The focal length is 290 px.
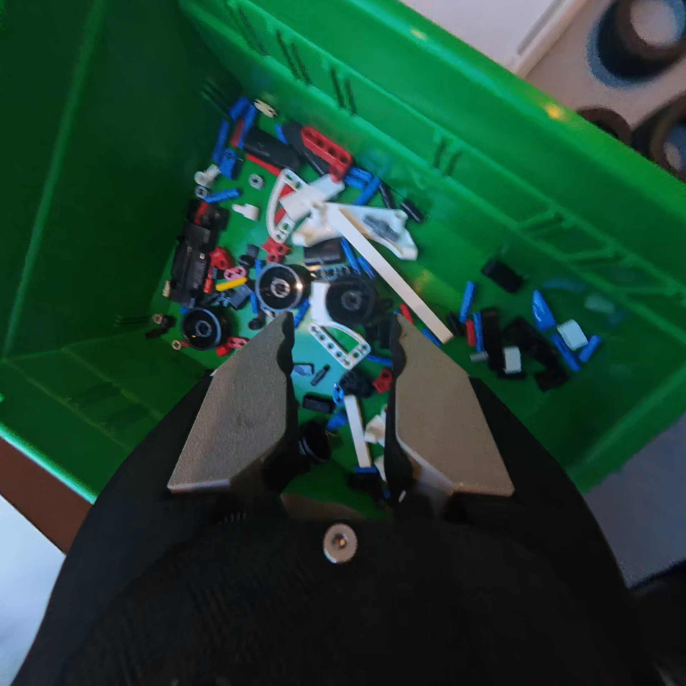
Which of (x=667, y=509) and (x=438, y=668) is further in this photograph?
(x=667, y=509)

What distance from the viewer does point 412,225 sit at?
17.4 cm

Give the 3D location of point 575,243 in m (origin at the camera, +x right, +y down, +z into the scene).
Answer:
(0.086, -0.037, 0.107)

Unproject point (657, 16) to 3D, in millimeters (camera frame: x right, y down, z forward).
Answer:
(149, -155, 137)

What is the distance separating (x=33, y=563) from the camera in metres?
0.198

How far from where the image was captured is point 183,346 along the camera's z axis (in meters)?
0.221

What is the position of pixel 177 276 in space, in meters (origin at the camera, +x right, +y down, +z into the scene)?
(-0.116, -0.047, 0.201)

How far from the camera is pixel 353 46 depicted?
0.291ft

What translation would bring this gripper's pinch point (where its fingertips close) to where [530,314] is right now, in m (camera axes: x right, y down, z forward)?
(0.113, -0.002, 0.021)

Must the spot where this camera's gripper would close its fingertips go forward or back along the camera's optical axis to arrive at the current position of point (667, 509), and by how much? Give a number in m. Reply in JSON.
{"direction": "forward", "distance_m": 0.032}

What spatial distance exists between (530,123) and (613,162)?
22 millimetres

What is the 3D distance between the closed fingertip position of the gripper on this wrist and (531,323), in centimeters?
11.6

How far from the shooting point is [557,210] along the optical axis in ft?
0.316

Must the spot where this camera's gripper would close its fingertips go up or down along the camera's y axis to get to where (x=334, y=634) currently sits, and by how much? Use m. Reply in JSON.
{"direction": "down", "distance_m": 0.056}

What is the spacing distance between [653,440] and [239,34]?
1.006ft

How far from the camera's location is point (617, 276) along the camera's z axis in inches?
4.28

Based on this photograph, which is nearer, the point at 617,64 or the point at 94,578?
the point at 94,578

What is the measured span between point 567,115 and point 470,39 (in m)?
0.120

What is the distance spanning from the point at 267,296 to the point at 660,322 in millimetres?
194

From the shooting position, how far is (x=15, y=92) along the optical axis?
10.5 centimetres

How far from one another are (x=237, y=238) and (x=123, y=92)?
0.272 feet

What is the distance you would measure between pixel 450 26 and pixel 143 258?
0.217 meters

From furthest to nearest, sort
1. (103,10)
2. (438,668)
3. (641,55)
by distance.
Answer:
1. (641,55)
2. (103,10)
3. (438,668)

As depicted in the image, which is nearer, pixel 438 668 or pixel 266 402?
pixel 438 668

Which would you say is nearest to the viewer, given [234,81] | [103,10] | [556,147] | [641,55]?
[556,147]

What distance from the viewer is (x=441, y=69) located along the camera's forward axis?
3.02 inches

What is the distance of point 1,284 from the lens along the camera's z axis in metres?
0.136
